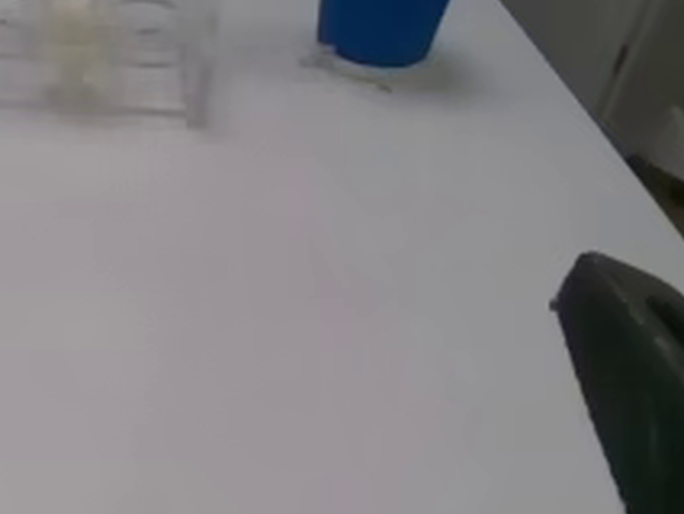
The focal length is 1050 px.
does pixel (342, 387) exceed 0.48 metres in distance from the camera
(yes/no)
Answer: No.
How much distance separates the camera from pixel (280, 220)? (Unit: m)
Answer: 0.441 metres.
Pixel (377, 69) from pixel (280, 220), distance? (Unit: m)
Answer: 0.154 metres.
Out of pixel (390, 33) and pixel (537, 351), which one is the farther away?
Answer: Pixel (390, 33).
Depth of pixel (508, 399) from the viewer? (Unit: m)
Answer: 0.382 metres.
